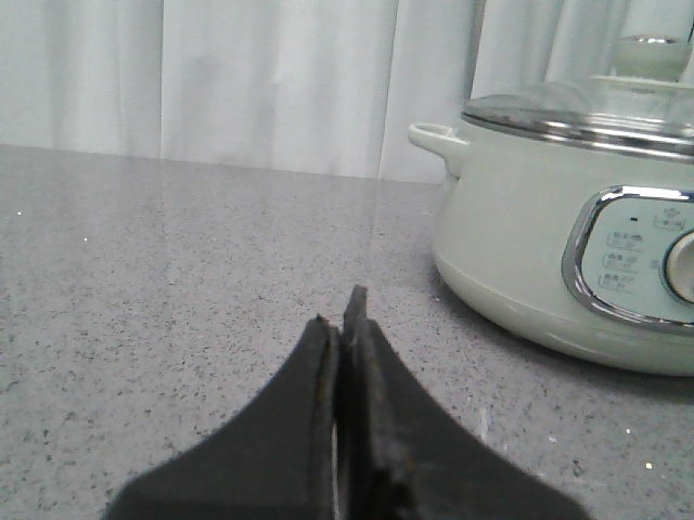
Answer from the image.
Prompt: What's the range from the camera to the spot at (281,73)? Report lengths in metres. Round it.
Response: 0.74 m

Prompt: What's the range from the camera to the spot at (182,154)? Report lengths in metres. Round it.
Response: 0.78 m

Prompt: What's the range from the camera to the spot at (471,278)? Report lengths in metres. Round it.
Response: 0.35 m

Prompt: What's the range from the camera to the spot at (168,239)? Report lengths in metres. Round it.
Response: 0.47 m

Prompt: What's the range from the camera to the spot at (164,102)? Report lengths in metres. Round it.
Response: 0.74 m

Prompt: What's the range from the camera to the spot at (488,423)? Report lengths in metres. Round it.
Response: 0.26 m

